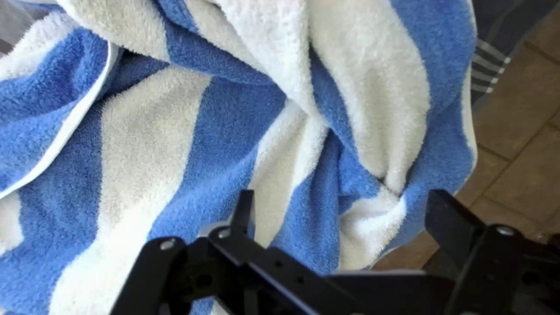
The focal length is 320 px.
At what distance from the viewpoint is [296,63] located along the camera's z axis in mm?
189

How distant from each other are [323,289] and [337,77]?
147 millimetres

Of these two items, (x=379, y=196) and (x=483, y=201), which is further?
(x=483, y=201)

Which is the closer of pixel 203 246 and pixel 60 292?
pixel 203 246

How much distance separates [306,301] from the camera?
7.5cm

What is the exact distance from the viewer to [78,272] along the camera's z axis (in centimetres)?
28.9

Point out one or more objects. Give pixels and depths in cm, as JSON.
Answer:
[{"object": "towel", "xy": [218, 153], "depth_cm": 26.0}]

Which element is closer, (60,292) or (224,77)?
(224,77)

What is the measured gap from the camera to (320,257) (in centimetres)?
27.5

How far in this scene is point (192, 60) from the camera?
8.16 inches

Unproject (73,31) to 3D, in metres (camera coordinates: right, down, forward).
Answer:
(-0.140, -0.086, 0.216)

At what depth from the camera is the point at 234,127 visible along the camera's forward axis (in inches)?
10.05

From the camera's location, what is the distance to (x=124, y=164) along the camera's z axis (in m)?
0.258

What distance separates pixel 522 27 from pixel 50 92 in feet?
1.221

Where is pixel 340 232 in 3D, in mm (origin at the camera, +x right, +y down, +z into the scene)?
(53, 65, 287)

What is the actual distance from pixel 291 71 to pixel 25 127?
19.4 cm

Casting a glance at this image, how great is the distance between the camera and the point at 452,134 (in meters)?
0.264

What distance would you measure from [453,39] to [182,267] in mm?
236
